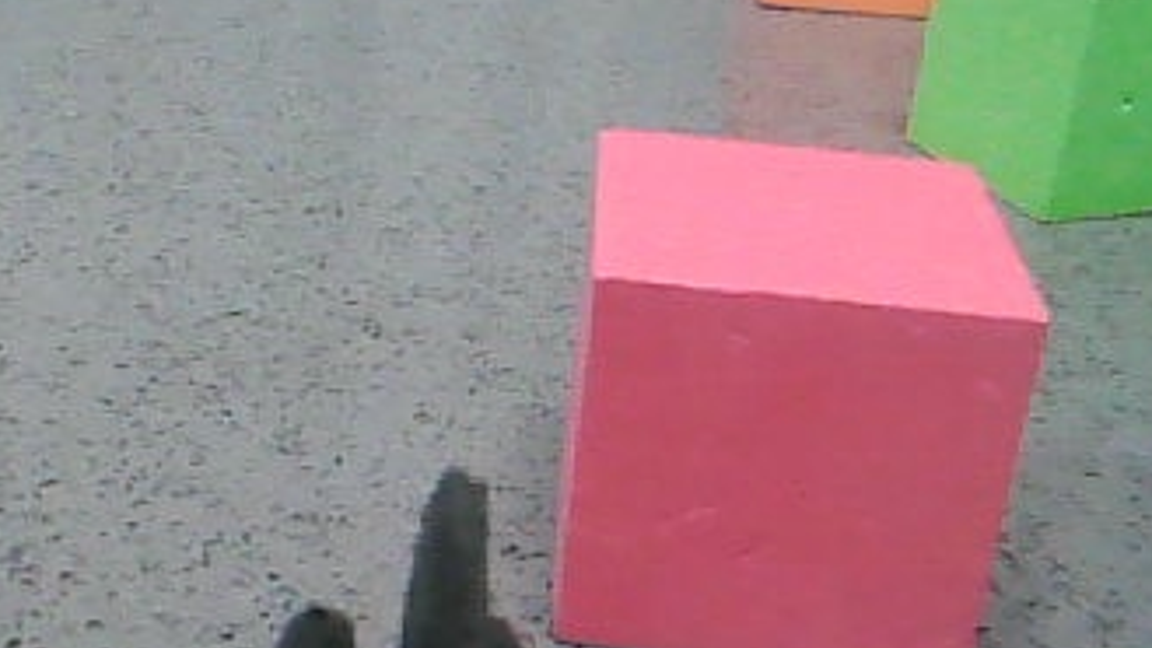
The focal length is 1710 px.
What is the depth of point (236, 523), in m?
0.279
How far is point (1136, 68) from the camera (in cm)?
41.1
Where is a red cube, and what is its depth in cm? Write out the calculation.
Pixel: (796, 404)
Opposite edges: (575, 389), (1025, 435)
Span in pixels = √((1025 − 575)² + (435 − 389)²) = 452 px
Real span ≈ 6.0 cm
Depth = focal length × real span / span in pixels = 1710 × 6.0 / 452 = 22.7 cm
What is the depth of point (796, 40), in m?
0.558
